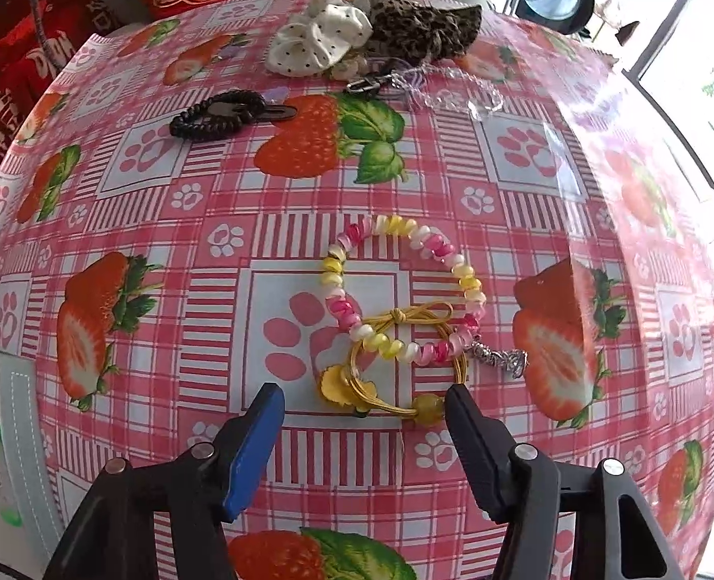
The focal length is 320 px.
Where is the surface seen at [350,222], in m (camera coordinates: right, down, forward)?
(-0.003, -0.033, 0.149)

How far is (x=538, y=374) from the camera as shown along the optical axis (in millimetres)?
128

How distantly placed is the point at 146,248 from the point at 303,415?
120mm

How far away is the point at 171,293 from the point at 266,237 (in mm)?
54

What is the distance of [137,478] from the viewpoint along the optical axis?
5.9 centimetres

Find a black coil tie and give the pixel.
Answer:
(216, 114)

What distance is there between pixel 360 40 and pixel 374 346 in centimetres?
21.5

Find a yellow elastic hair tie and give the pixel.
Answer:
(401, 367)

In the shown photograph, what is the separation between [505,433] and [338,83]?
0.22 metres

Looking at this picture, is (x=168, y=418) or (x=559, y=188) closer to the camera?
(x=168, y=418)

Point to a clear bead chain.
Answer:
[452, 90]

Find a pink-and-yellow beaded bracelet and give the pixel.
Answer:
(401, 285)

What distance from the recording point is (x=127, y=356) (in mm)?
124

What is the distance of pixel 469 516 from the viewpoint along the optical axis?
0.350 ft

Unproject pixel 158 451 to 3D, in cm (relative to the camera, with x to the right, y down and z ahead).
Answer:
(-9.3, 7.3, 11.1)

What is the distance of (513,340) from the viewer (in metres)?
0.13

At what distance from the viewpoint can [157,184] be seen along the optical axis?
156mm

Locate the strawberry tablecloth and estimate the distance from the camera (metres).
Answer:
(155,316), 0.131 metres

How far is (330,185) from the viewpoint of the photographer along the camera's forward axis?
6.15 inches

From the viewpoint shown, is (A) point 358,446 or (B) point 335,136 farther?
(B) point 335,136

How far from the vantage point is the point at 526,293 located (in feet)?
0.46

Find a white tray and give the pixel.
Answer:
(16, 444)

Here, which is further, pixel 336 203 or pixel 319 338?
pixel 336 203
